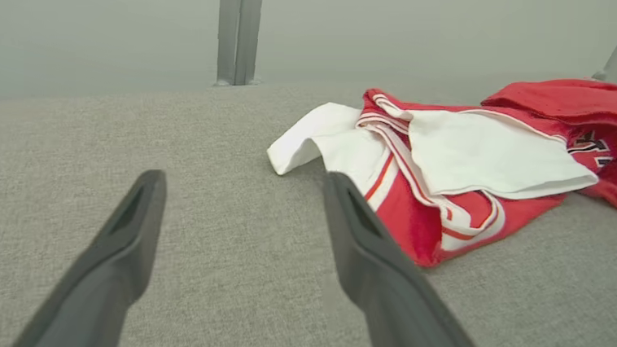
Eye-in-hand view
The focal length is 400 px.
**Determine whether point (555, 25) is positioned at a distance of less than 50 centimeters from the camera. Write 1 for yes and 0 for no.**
0

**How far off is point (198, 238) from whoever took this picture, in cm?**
23.6

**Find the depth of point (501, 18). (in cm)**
91.9

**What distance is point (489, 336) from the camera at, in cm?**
23.1

